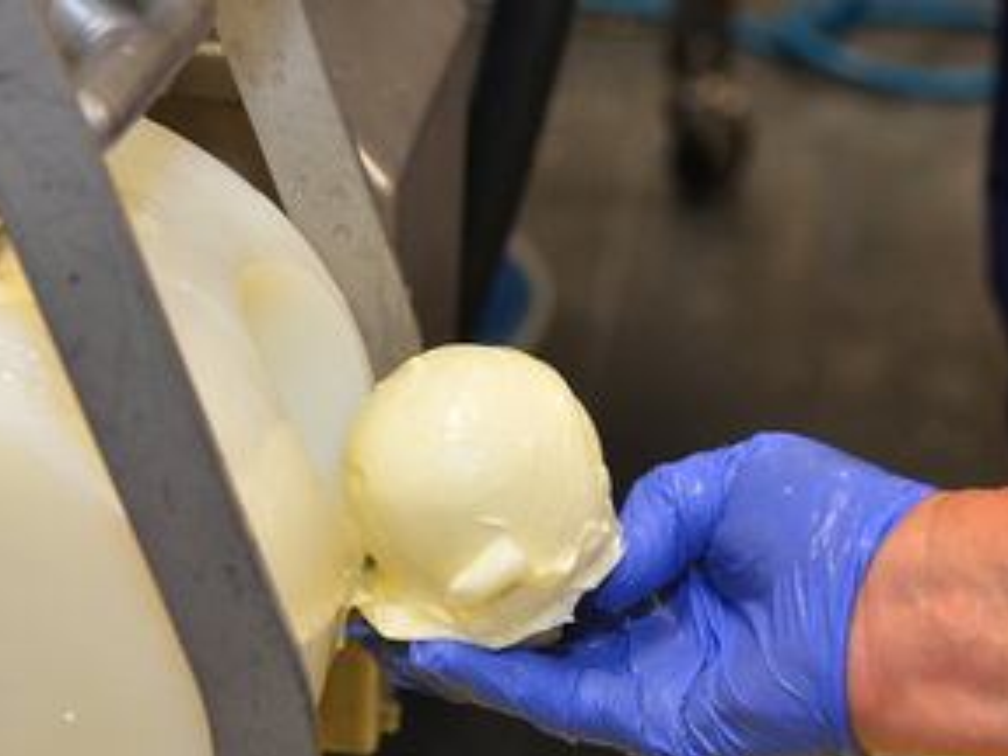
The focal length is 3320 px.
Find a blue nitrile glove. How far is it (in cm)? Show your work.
Location: (705, 617)
Edge pixels: (439, 694), (929, 491)
Apparent span = sqrt((929 - 439)**2 + (694 - 491)**2) = 530 px
Actual span ~ 19.3 cm
Distance = focal length * actual span / apparent span = 3320 * 19.3 / 530 = 120.9 cm
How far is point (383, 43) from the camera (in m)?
1.184
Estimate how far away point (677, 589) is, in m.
1.261
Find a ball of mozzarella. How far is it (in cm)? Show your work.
Location: (477, 498)
Edge pixels: (463, 344), (491, 645)
Apparent span = sqrt((491 - 463)**2 + (645 - 344)**2) = 302 px
Actual span ~ 10.0 cm
Distance = focal length * actual span / apparent span = 3320 * 10.0 / 302 = 109.9 cm
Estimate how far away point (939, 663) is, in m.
1.179
